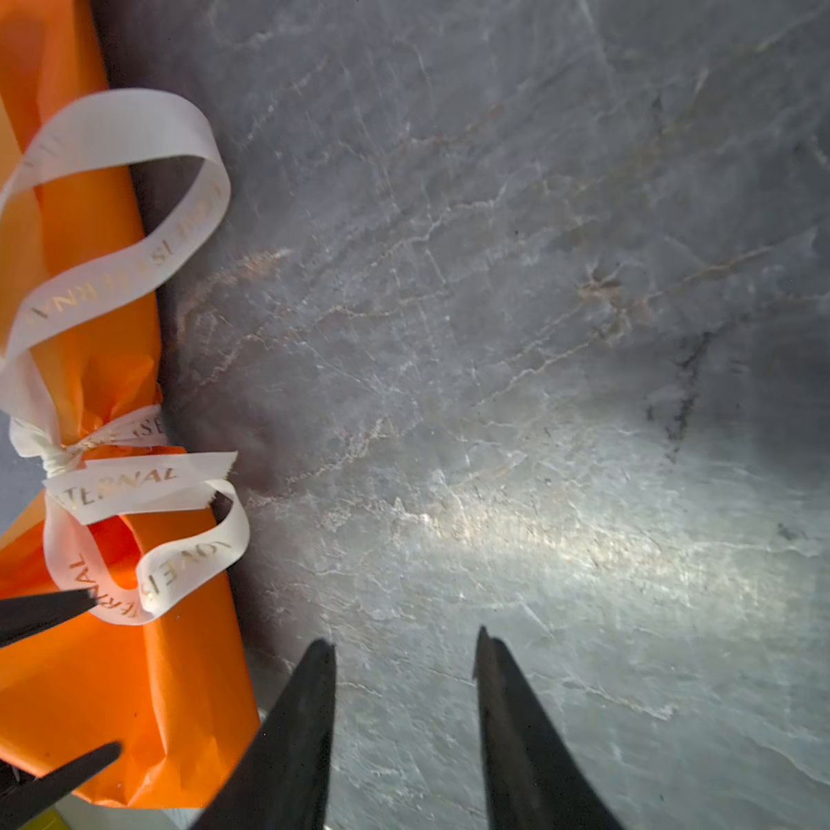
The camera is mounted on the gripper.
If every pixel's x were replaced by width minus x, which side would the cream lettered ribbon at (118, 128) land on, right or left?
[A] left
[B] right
[B]
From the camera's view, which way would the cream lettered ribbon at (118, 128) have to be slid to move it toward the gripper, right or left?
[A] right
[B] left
[A]
